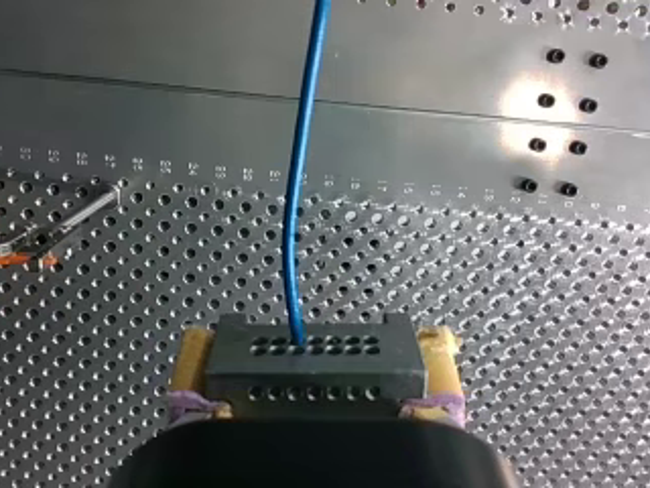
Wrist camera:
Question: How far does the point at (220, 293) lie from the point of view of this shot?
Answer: Roughly 473 mm from the viewpoint.

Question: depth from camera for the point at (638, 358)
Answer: Approximately 502 mm.

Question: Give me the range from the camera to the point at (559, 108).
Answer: About 443 mm.

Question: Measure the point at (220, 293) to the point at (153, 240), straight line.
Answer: I'd say 65 mm.

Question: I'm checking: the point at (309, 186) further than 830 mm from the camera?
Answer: No

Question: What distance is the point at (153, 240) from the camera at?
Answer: Its depth is about 460 mm.

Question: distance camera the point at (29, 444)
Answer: About 504 mm.

